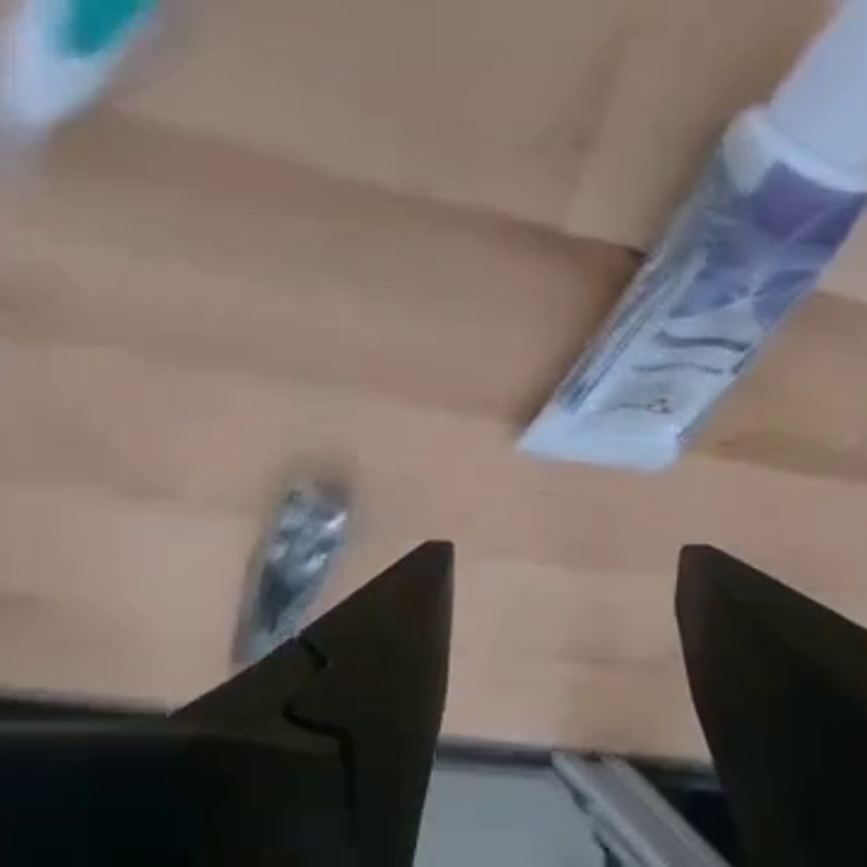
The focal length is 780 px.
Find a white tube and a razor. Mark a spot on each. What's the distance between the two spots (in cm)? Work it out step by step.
White tube: pixel (718, 268), depth ≈ 13.1 cm
Razor: pixel (292, 552), depth ≈ 18.9 cm
Difference in the image plane ≈ 10.4 cm
Depth difference = 18.9 − 13.1 = 5.8 cm
Distance = √(difference in the image plane² + depth difference²) = √(10.4² + 5.8²) = 11.9 cm
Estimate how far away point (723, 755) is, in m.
0.090
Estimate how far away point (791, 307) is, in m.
0.137
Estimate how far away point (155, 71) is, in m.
0.117
